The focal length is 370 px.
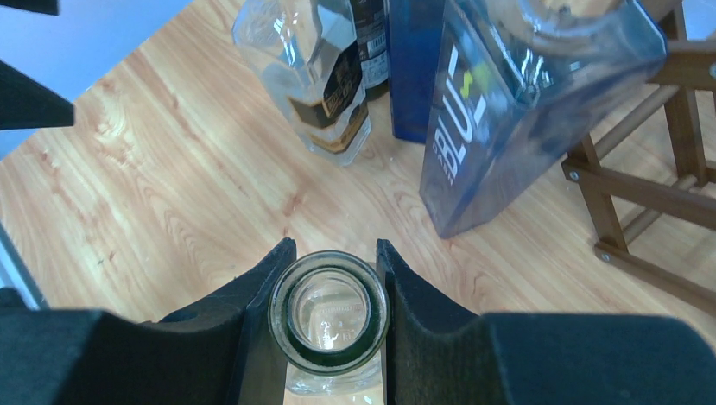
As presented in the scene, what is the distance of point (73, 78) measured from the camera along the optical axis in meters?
0.495

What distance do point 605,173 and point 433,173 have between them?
0.125 metres

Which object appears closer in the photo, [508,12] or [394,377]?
[394,377]

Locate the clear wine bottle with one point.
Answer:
(329, 310)

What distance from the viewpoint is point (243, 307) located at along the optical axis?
80 millimetres

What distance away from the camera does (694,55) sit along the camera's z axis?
0.546 feet

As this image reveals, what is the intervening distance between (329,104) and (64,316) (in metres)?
0.263

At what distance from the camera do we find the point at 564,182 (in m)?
0.380

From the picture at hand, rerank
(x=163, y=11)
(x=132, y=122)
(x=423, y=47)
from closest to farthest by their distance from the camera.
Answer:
(x=423, y=47)
(x=132, y=122)
(x=163, y=11)

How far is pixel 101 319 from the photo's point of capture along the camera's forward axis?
3.7cm

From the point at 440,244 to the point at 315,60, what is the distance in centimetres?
22.5

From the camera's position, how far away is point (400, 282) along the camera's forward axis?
0.319 feet

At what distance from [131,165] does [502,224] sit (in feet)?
1.428

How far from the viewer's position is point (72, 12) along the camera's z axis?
44.7 cm

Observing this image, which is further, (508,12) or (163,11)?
(163,11)

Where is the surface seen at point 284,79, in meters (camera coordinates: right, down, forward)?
(-0.051, -0.086, 0.255)

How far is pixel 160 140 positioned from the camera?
45.2 cm

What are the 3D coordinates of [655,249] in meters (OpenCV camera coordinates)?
(0.282, 0.045, 0.353)
